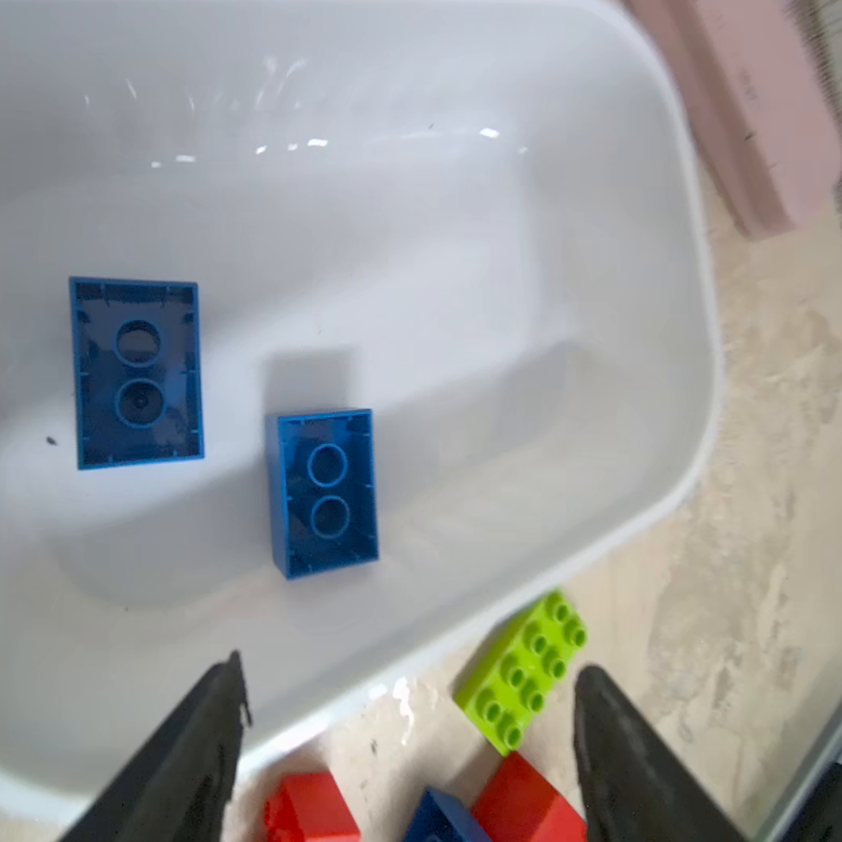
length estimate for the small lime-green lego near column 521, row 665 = 6 centimetres
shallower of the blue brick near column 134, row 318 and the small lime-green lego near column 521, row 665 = the blue brick
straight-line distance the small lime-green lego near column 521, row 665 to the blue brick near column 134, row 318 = 20 centimetres
